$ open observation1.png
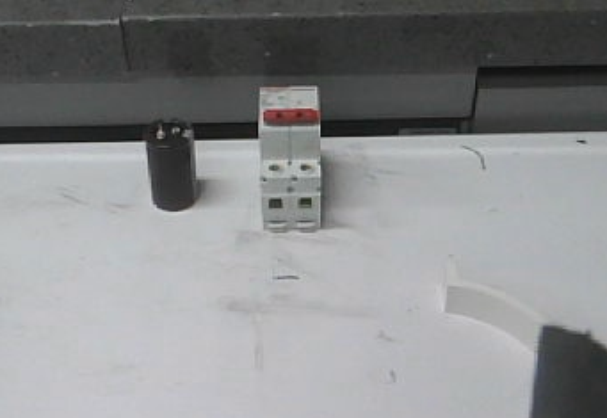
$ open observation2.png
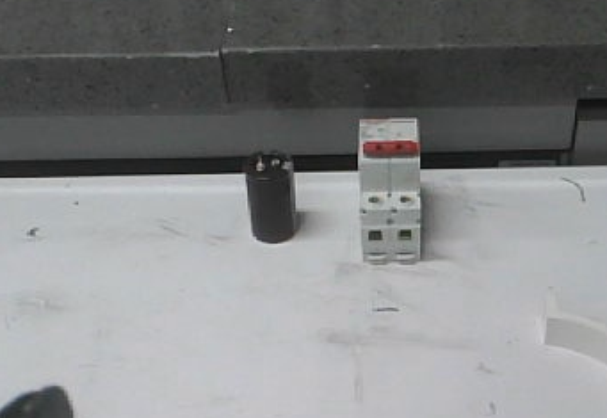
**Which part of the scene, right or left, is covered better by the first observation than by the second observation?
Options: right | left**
right

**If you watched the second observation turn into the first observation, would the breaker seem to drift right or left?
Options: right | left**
left

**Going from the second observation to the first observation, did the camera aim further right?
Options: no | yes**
yes

